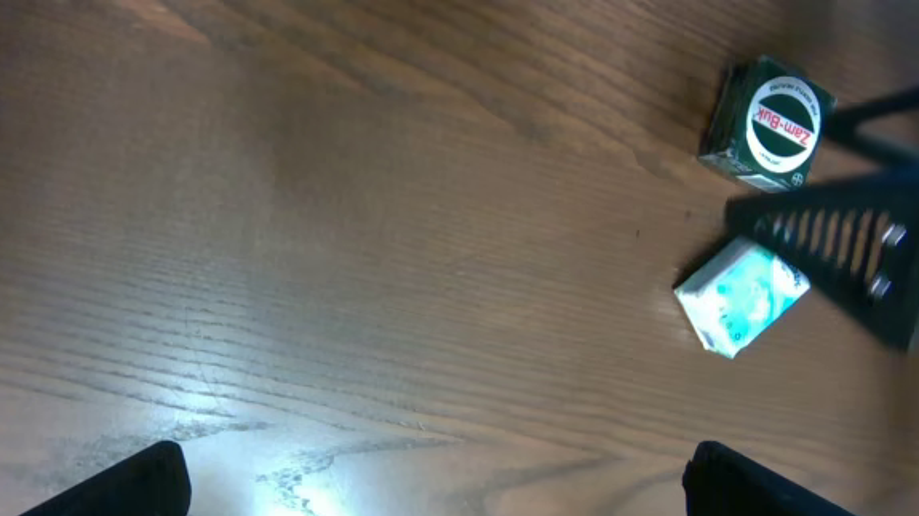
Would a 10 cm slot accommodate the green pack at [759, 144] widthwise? Yep
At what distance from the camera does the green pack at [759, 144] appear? The estimated depth of the green pack at [759, 144] from the camera is 30.6 cm.
